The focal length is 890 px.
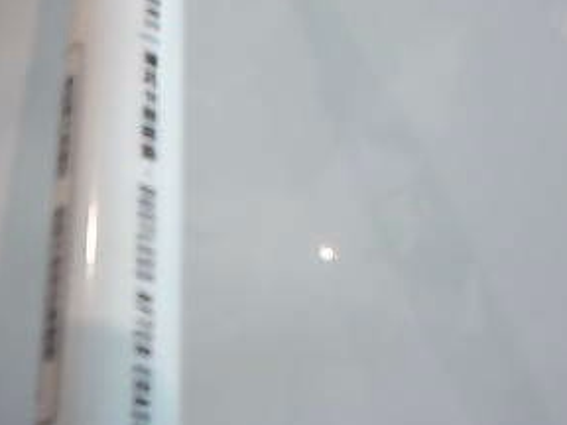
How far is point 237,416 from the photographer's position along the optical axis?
8.25 inches

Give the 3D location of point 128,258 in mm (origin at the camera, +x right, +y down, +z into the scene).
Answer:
(-17, 5, 96)

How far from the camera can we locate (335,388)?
206 mm

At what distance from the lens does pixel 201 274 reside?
0.636 ft

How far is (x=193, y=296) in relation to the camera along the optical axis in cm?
19.6

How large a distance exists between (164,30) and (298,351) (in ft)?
0.354

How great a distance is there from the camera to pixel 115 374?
0.295ft

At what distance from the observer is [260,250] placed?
0.627 feet

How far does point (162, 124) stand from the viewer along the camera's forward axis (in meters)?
0.105

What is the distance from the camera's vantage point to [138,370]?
9.1 cm

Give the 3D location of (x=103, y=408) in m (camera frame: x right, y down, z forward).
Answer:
(-0.018, 0.019, 0.088)

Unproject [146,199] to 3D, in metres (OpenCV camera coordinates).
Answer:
(-0.015, -0.001, 0.099)

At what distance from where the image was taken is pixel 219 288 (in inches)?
7.67
